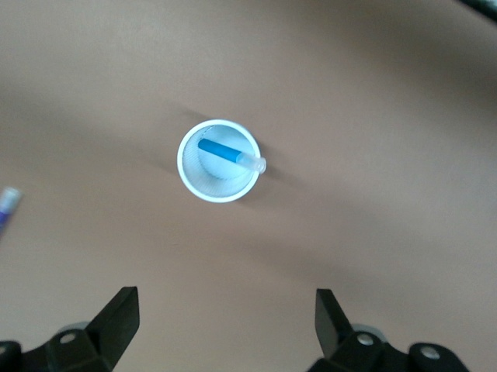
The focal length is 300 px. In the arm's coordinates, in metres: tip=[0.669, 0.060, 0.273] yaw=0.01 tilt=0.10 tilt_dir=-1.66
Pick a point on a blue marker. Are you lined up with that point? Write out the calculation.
Blue marker: at (11, 195)
Going straight down, the gripper lands at: (242, 188)
Offset right in the image ≈ -0.334 m
Offset up in the image ≈ -0.005 m
Image right, in the arm's axes = (cos(yaw), sin(yaw)) = (cos(0.01), sin(0.01)) = (1.000, 0.010)
Image up, in the arm's axes = (-sin(yaw), cos(yaw)) = (-0.010, 1.000)
Move = offset right * image right + offset up * image up = -0.334 * (1.000, 0.010) + (-0.005) * (-0.010, 1.000) = (-0.334, -0.008) m
Goal = tip + move = (0.669, 0.060) + (-0.334, -0.008) = (0.335, 0.052) m
Length of the move = sqrt((-0.334)^2 + (-0.008)^2) = 0.334 m
Lined up (within 0.02 m)? 0.334 >= 0.02, so no
